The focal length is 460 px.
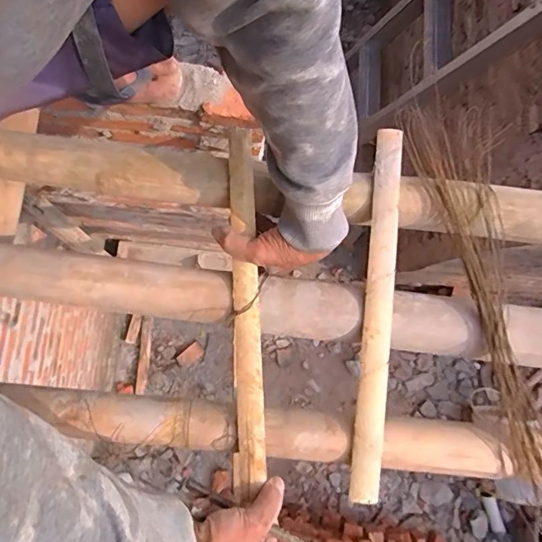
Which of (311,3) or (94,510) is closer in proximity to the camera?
(311,3)

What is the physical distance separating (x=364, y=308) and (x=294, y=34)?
30.9cm

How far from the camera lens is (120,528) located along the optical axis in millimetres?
348

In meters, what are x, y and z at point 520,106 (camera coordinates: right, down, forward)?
(0.795, -0.540, 1.542)

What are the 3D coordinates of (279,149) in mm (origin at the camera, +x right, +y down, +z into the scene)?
(6, -110, 404)

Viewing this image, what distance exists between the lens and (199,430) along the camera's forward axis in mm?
510

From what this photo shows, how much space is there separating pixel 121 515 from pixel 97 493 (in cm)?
2.4

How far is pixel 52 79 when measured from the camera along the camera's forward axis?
0.405m

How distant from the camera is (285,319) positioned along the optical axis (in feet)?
1.731

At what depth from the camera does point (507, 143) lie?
1590 millimetres

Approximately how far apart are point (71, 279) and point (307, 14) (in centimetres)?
37.2

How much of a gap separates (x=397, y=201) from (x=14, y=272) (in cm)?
44.6

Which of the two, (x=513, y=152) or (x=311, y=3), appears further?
(x=513, y=152)

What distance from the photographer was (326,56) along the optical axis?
335 millimetres

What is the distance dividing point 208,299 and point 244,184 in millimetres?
137

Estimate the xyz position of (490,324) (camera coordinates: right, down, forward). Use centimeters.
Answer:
(22.8, 5.2, 53.5)

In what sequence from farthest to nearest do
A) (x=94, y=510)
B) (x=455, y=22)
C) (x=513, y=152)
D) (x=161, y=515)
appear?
1. (x=455, y=22)
2. (x=513, y=152)
3. (x=161, y=515)
4. (x=94, y=510)

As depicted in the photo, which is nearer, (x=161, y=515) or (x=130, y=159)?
(x=161, y=515)

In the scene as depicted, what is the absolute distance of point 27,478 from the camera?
301 millimetres

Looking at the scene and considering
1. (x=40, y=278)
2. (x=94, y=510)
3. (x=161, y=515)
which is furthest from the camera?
(x=40, y=278)

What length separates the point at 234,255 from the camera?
19.88 inches

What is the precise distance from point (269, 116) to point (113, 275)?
25.8 centimetres

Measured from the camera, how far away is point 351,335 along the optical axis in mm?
540
